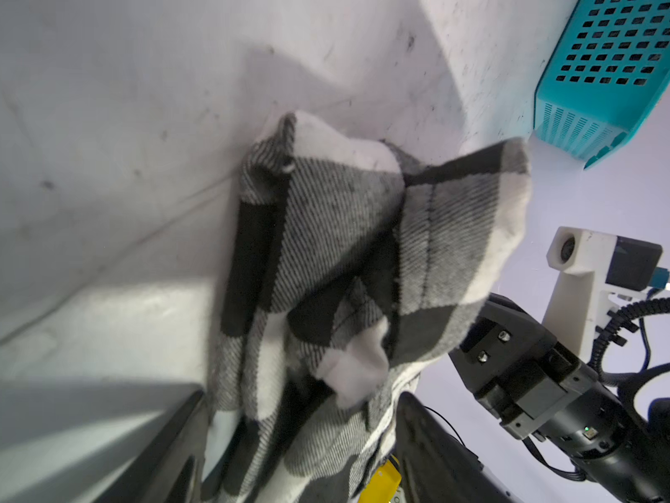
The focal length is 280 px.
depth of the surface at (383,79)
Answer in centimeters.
~9.9 cm

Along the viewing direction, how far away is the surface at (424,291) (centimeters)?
~8.3 cm

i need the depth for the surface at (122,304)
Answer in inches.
~2.2 in

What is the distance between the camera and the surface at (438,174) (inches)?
~3.2 in

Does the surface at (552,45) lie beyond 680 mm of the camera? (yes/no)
no

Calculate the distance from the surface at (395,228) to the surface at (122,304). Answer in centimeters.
~7.0 cm

